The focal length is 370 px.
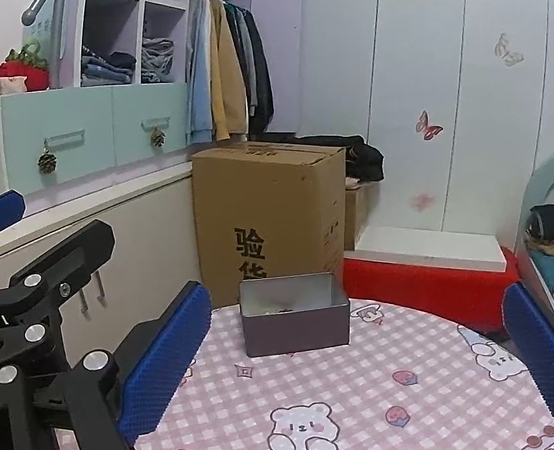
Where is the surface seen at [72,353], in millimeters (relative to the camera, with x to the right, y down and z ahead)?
(-548, 341, 821)

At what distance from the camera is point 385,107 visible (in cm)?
156.6

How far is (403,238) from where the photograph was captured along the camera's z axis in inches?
62.93

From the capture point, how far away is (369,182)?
1.543 metres

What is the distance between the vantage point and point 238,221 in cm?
119.3

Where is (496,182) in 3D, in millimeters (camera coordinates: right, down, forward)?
(999, -180, 1470)

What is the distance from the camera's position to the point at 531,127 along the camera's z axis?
4.329 ft

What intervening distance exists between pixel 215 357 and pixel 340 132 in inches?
55.37

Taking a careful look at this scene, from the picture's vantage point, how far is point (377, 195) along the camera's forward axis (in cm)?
171.8

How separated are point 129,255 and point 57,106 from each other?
0.456m

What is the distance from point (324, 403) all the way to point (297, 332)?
0.106 metres

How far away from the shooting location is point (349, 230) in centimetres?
147.5

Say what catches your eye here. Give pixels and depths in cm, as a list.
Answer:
- pink checked cloth (357,408): 38.1 cm
- grey metal tin (294,316): 46.5 cm

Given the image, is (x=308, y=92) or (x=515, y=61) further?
(x=308, y=92)

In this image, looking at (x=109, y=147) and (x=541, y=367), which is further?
(x=109, y=147)

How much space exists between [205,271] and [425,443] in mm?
1095

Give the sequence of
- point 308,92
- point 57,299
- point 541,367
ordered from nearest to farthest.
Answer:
1. point 541,367
2. point 57,299
3. point 308,92

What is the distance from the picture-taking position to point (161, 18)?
121.1 cm
